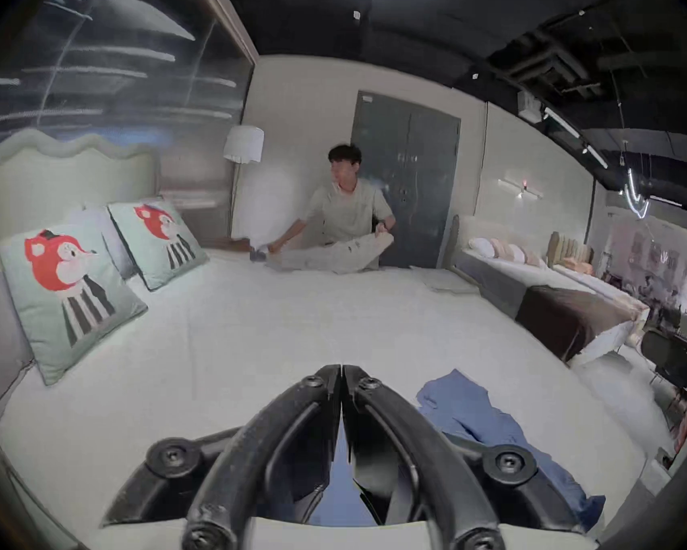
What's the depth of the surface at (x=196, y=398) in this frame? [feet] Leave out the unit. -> 1.1
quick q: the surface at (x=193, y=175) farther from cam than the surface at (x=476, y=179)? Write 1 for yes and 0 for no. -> 0
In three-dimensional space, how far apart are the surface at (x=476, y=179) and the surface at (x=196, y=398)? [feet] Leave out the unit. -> 11.7
